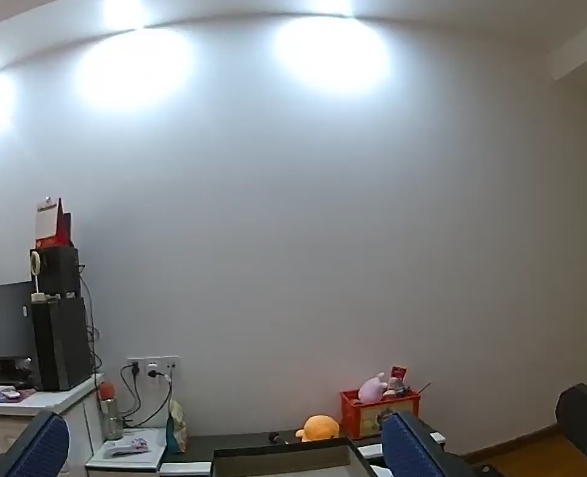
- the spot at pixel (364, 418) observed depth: 4.7 ft.
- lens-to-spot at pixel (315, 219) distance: 5.7 ft.
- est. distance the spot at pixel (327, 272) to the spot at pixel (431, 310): 1.9 ft.
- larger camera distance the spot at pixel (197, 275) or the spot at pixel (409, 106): The spot at pixel (409, 106).
